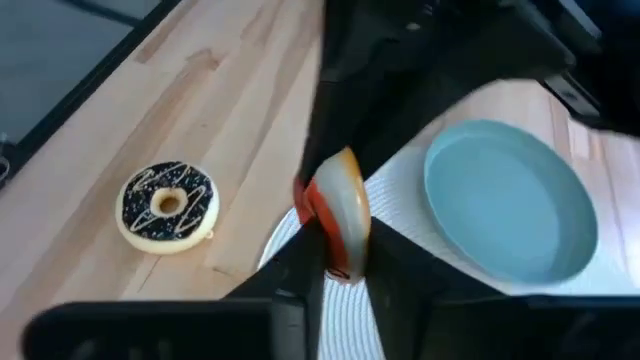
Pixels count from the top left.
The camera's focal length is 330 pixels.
(1) the camera and the surface at (26, 312) less than 12 cm apart?
A) Yes
B) No
Solution: B) No
(2) Which has more distance from the camera: the surface at (526, 160) or the surface at (278, 199)?
A) the surface at (278, 199)
B) the surface at (526, 160)
Solution: B) the surface at (526, 160)
(3) Farther one, the surface at (267, 55) or the blue-grey plate located at (510, 201)?
A) the blue-grey plate located at (510, 201)
B) the surface at (267, 55)
Solution: B) the surface at (267, 55)
(4) Out of the surface at (236, 74) and the surface at (229, 241), which is closer in?
A) the surface at (236, 74)
B) the surface at (229, 241)
Solution: B) the surface at (229, 241)
(5) Along the viewing direction, how far away is the surface at (470, 179)?
A) 268.9 cm
B) 69.7 cm
C) 35.5 cm
D) 136.9 cm
Solution: C) 35.5 cm
(6) Estimate the real-world distance between the surface at (236, 74) and the blue-grey plate located at (510, 201).
A) 16.0 cm
B) 33.9 cm
Solution: B) 33.9 cm
(7) how far is the surface at (229, 241) from the surface at (267, 55) in real life
A) 36.3 cm
B) 24.1 cm
C) 10.6 cm
D) 16.0 cm
Solution: B) 24.1 cm
